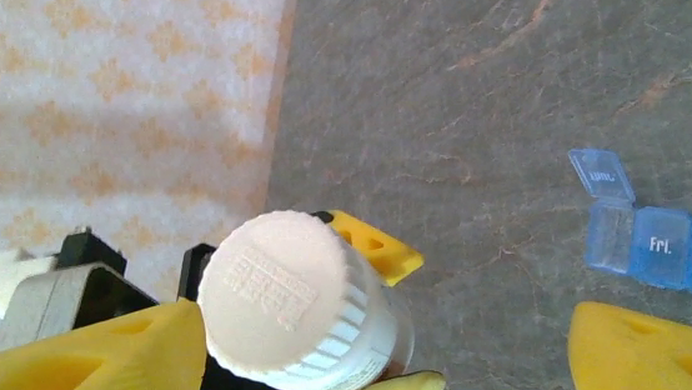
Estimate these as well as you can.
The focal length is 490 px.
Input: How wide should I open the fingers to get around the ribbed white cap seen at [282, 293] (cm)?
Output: Just about 4.2 centimeters.
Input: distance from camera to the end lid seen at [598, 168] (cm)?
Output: About 26.7 centimeters from the camera.
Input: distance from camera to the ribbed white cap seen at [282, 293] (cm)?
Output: About 11.7 centimeters from the camera.
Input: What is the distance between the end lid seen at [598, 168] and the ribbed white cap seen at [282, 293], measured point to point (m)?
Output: About 0.207 meters.
